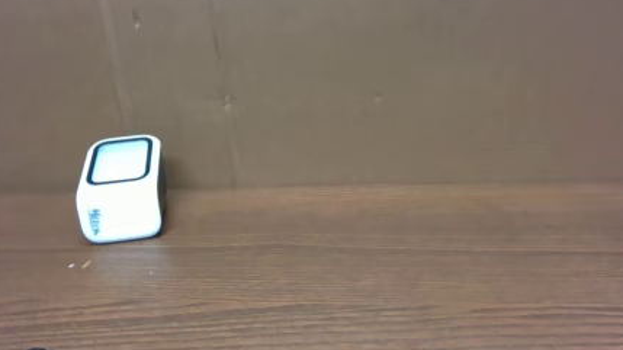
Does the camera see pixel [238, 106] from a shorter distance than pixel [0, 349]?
No

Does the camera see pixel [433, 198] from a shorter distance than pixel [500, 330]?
No

